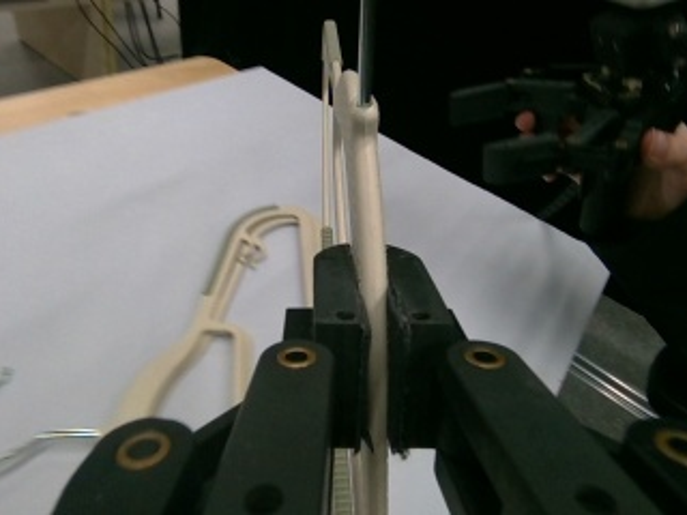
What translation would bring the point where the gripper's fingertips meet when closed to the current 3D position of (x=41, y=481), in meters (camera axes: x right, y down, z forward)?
(-0.152, 0.104, 0.105)

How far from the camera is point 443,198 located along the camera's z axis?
1.645 ft

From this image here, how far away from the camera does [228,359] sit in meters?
0.29

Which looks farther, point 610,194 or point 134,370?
point 610,194

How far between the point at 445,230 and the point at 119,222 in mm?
294

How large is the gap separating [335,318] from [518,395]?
3.1cm

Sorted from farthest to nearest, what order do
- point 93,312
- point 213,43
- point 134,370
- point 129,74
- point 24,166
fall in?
point 213,43 → point 129,74 → point 24,166 → point 93,312 → point 134,370

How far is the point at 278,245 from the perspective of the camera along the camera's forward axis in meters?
0.38

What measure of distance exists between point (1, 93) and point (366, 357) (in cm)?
183.9

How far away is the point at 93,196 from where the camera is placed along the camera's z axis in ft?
1.21

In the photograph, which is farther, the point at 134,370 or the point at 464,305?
the point at 464,305

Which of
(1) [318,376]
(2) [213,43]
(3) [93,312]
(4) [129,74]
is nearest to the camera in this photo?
(1) [318,376]

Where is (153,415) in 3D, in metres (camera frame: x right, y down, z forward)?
(-0.107, 0.089, 0.255)

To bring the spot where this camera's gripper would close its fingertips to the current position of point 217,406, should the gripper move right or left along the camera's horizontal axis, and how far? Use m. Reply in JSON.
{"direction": "left", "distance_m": 0.078}

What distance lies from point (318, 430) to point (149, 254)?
31.9 cm

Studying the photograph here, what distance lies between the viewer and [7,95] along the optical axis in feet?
4.71

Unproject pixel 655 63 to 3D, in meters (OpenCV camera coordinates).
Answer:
(0.176, -0.110, 0.273)

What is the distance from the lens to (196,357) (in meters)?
0.29

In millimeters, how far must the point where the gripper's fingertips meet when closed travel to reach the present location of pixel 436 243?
337

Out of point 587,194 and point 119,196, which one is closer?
point 587,194

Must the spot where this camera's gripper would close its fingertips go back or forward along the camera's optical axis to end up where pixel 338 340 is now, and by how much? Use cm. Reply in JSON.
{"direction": "back", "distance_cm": 3.3}

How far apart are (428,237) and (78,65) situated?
1656mm

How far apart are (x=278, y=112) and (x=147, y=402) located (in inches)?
15.38

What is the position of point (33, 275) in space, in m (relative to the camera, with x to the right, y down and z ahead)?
(-0.211, 0.012, 0.301)

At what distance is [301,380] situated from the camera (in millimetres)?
66

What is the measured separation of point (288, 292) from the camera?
348mm

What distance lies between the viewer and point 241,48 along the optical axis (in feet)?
4.63
